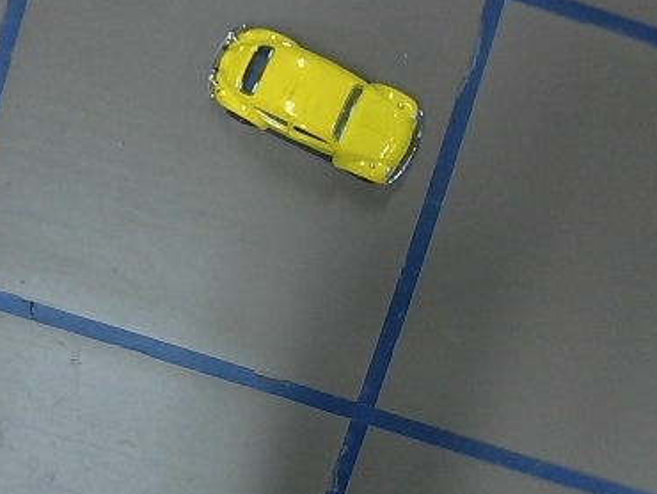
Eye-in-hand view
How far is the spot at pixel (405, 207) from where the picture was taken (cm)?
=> approximately 44.8 cm
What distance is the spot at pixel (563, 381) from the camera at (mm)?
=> approximately 459 mm
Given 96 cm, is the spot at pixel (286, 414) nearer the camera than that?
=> yes
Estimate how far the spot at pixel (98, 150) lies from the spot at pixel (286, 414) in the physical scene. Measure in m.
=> approximately 0.176 m
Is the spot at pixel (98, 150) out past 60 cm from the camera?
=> no
